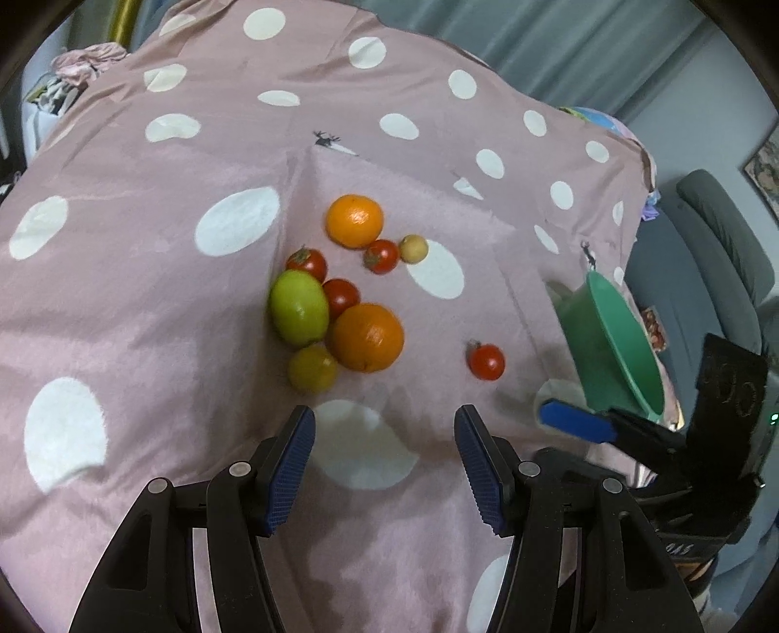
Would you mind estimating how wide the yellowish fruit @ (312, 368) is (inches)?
around 1.1 inches
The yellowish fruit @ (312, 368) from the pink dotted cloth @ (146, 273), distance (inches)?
around 5.2 inches
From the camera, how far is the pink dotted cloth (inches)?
around 5.8 inches
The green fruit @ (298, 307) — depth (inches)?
around 6.3 inches
